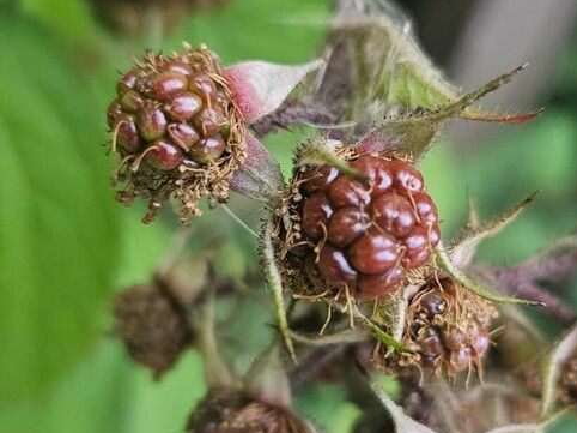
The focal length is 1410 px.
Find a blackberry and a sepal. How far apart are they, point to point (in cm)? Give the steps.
Blackberry: at (176, 131), depth ≈ 11.5 cm
Sepal: at (263, 84), depth ≈ 12.1 cm
Offset in the image plane ≈ 0.8 cm
Depth offset = 12.1 - 11.5 = 0.6 cm
Total distance = sqrt(offset in the image plane^2 + depth offset^2) = sqrt(0.8^2 + 0.6^2) = 1.0 cm
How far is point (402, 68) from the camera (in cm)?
13.3
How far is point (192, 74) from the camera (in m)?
0.117
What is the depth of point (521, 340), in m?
0.143
